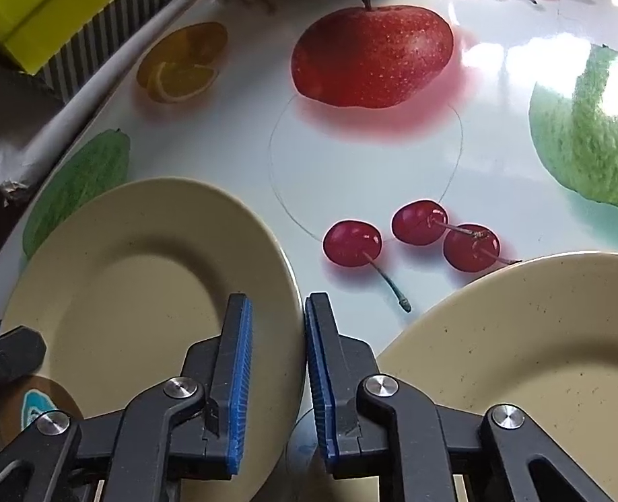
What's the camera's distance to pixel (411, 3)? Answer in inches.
7.5 in
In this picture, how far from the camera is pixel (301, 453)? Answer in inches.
4.7 in
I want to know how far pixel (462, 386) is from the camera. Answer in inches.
4.1 in
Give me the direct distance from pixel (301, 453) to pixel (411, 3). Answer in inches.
8.6 in
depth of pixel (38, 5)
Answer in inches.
8.9 in
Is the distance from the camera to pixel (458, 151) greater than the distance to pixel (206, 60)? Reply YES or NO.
NO
